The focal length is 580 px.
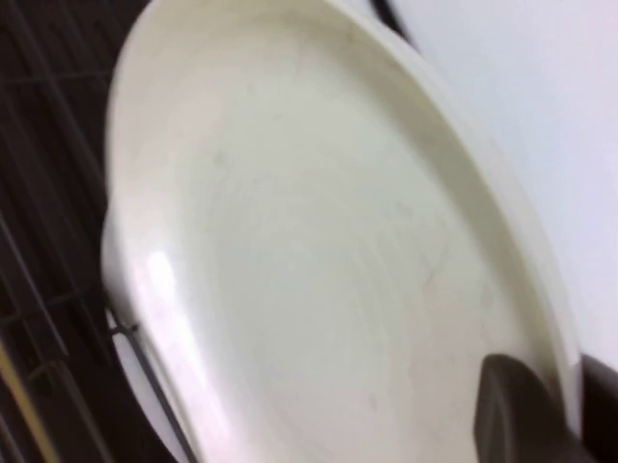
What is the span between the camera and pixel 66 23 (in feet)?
1.209

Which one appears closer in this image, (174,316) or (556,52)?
(174,316)

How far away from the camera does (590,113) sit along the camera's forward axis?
1.015 ft

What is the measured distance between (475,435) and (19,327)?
240 mm

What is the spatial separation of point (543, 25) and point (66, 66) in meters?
0.275

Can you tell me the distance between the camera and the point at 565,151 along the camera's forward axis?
0.321 m

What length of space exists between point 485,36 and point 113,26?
0.237 metres

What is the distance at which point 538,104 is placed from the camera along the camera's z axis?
32.3 cm

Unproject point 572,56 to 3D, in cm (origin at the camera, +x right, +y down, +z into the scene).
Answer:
(14.2, -9.6, 30.9)

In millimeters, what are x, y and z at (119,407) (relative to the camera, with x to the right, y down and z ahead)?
(-92, 86, 297)

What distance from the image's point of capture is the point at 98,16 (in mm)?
386

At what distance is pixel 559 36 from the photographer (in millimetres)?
311

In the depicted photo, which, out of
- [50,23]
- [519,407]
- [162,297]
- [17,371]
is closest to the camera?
[519,407]

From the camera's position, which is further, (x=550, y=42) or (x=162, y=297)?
(x=550, y=42)

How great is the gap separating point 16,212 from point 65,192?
29mm

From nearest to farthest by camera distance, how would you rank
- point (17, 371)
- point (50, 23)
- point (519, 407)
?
point (519, 407) < point (17, 371) < point (50, 23)

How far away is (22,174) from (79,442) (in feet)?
0.474

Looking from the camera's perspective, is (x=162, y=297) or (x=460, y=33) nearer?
(x=162, y=297)

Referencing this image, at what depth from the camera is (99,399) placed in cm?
29.3

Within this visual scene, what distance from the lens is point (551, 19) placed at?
31.1 centimetres

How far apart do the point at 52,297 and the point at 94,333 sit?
2.8 cm

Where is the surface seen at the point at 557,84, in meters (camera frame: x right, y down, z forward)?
(0.137, -0.083, 0.316)

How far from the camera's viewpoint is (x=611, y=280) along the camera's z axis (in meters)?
0.321
